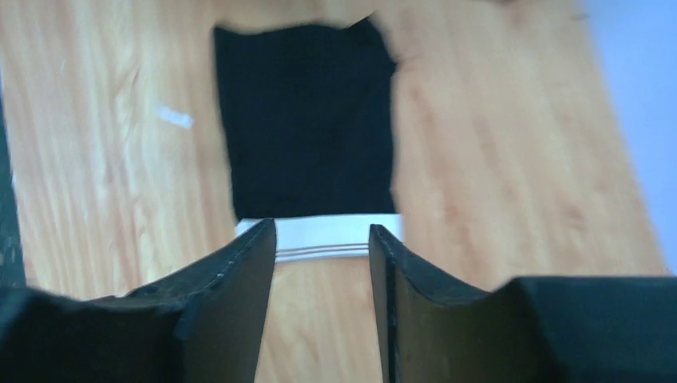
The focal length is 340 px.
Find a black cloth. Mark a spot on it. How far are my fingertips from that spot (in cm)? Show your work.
Where the fingertips would meet: pixel (321, 231), depth ≈ 14.9 cm
Black cloth: pixel (304, 75), depth ≈ 33.0 cm
Ahead = object depth - fingertip depth = 33.0 - 14.9 = 18.1 cm
Right of the fingertips ≈ -2.3 cm
Down from the fingertips ≈ -12.8 cm
Straight-line distance = √(ahead² + right² + down²) = √(18.1² + (-2.3)² + (-12.8)²) = 22.3 cm
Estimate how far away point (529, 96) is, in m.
0.439
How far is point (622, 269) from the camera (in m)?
0.438
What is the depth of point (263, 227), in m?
0.134
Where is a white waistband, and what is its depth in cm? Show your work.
Pixel: (316, 237)
Opposite edges: (336, 215), (339, 256)
Span in the image = √((339 - 336)² + (256 - 215)²) = 41 px
Physical span ≈ 3.8 cm
Distance = focal length × physical span / span in the image = 340 × 3.8 / 41 = 31.5 cm
